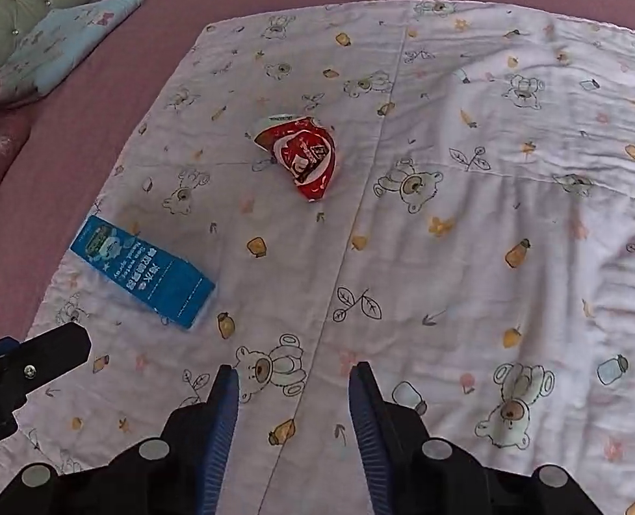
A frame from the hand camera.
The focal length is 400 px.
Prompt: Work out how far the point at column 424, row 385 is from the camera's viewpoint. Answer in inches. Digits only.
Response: 9.8

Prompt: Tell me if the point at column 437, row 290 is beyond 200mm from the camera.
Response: Yes

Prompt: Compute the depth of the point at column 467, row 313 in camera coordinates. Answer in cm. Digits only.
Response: 26.3

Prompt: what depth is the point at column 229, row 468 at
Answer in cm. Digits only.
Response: 24.8

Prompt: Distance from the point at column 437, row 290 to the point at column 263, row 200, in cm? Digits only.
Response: 17.8

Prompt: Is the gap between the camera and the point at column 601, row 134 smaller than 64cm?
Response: Yes

